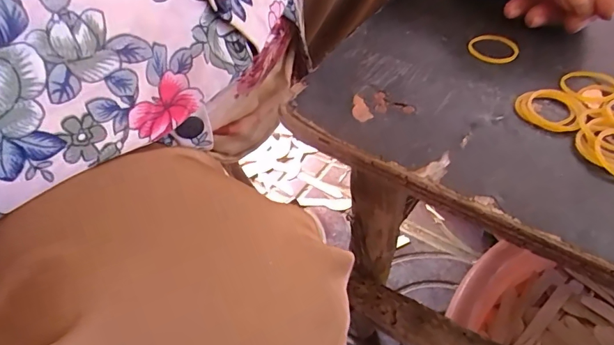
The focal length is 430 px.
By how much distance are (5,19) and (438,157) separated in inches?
6.86

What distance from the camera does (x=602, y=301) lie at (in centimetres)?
45.6

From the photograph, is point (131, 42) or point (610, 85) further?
point (610, 85)

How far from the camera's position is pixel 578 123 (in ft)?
0.697

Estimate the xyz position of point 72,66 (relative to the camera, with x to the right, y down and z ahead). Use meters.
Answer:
(-0.086, -0.039, 0.162)

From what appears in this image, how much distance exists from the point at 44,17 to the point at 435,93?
182 millimetres

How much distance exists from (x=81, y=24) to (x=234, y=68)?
0.255ft

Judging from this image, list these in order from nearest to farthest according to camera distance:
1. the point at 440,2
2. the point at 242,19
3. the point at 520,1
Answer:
1. the point at 242,19
2. the point at 520,1
3. the point at 440,2

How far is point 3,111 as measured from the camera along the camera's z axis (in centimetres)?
15.3

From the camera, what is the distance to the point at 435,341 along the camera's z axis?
0.330 meters

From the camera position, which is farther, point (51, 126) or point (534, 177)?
point (534, 177)

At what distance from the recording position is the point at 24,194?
17.0cm

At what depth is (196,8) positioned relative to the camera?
0.200m

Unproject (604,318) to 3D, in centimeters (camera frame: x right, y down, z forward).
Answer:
(32.1, 15.7, 44.2)

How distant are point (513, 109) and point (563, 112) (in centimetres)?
2.6

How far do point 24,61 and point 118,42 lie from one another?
0.033 meters

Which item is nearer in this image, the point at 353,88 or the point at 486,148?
the point at 486,148

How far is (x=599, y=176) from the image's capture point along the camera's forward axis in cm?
19.8

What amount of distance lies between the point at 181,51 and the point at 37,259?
4.17 inches

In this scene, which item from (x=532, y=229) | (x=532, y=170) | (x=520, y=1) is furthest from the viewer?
(x=520, y=1)

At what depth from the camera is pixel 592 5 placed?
0.838 ft

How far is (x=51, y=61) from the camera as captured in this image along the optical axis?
15.8 centimetres

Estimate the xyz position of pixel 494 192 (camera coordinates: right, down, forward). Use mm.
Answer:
(84, 9, 189)
